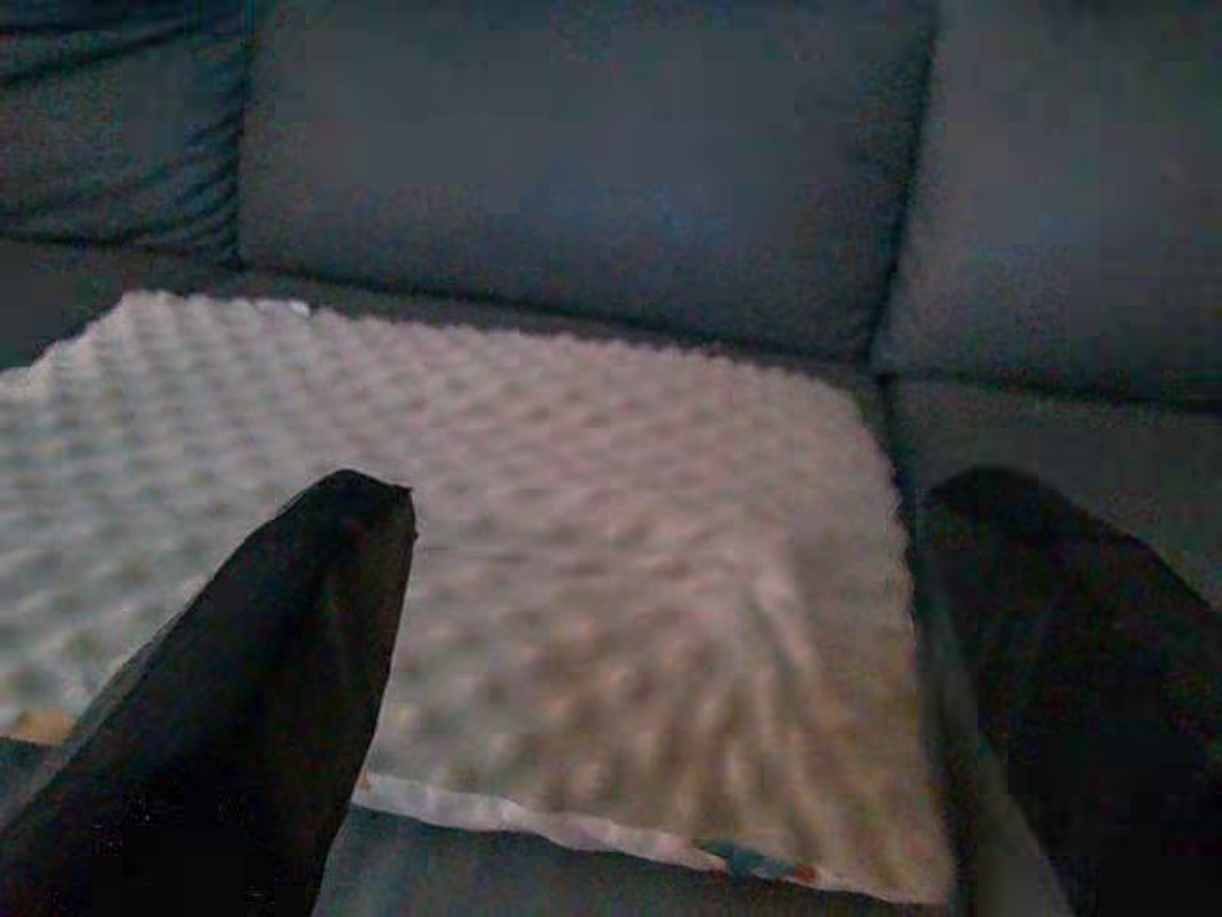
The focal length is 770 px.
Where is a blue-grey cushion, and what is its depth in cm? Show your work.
Location: (690, 167)
Opposite edges: (251, 108), (906, 182)
Size in pixels = sqrt((906 - 251)^2 + (182 - 108)^2) = 659 px
Real size ≈ 47.4 cm
Distance = focal length * real size / size in pixels = 770 * 47.4 / 659 = 55.4 cm
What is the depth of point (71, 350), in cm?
33.7
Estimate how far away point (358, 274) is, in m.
0.599
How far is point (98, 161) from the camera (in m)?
0.591
